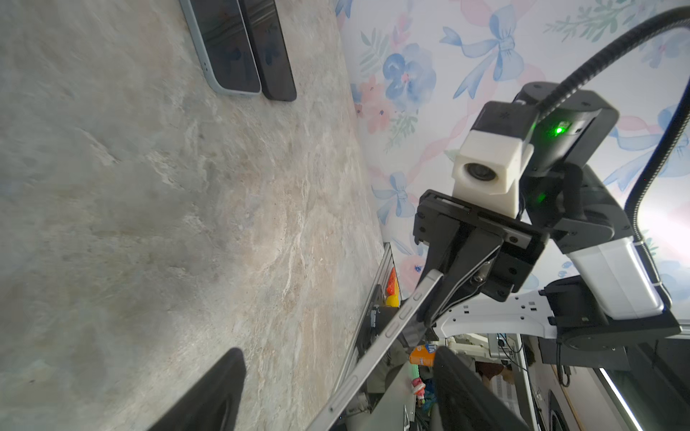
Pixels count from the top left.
Q: Which is nearest the camera out of the surface at [444, 221] and the surface at [437, 85]?
A: The surface at [444, 221]
Q: Does the surface at [313, 267] appear closer to the camera than the surface at [85, 337] in this picture?
A: No
Q: How much distance separates the camera from the surface at [504, 324]?
A: Approximately 42 cm
Q: hey which is further back, the surface at [403, 130] or the surface at [227, 93]
A: The surface at [403, 130]
Q: Kindly provide the distance between the surface at [403, 130] and the surface at [85, 337].
A: Approximately 72 cm
